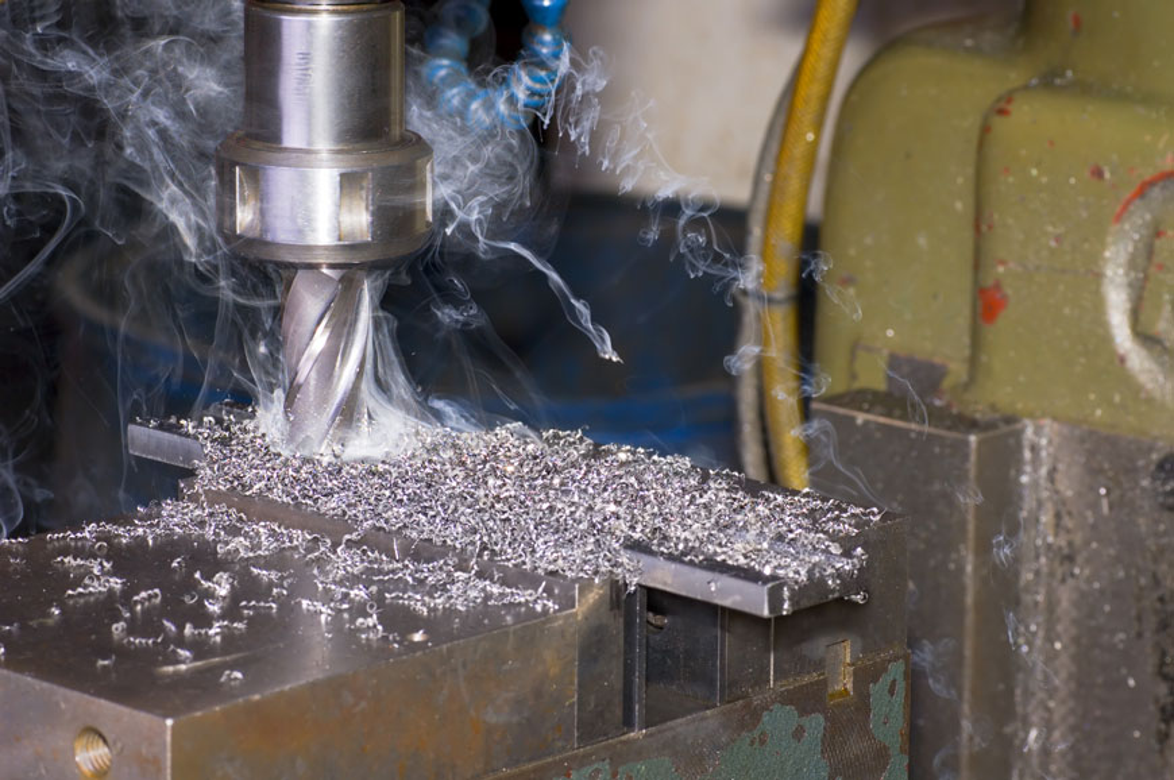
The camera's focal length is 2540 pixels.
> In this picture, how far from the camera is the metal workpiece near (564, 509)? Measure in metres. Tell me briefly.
Close to 0.549 m.
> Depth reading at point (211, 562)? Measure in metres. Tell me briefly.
Looks like 0.537 m.
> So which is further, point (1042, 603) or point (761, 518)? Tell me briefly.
point (1042, 603)
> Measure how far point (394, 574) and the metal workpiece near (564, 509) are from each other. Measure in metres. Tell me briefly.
~0.042 m
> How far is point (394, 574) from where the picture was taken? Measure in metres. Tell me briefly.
0.530 m.
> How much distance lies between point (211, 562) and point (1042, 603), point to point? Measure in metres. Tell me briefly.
Around 0.317 m.
